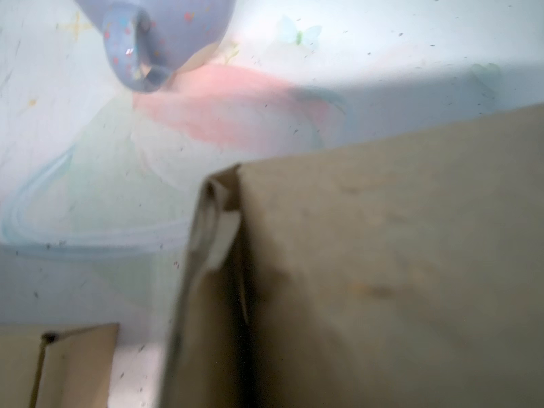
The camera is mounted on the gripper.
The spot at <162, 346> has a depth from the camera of 0.136 m.
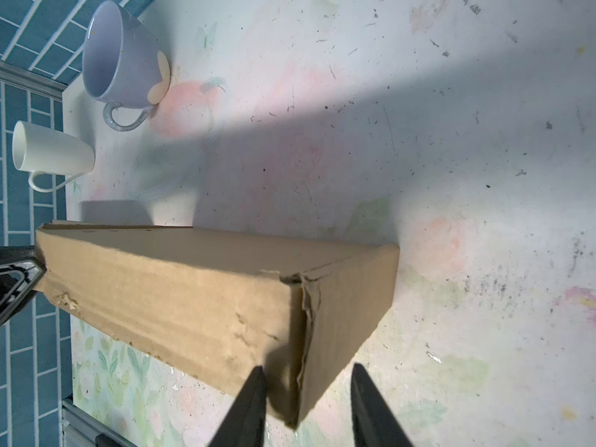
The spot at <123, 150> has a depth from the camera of 0.486 m.
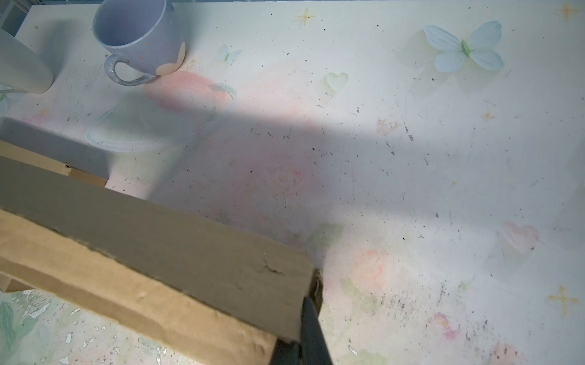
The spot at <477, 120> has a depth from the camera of 0.277 m.
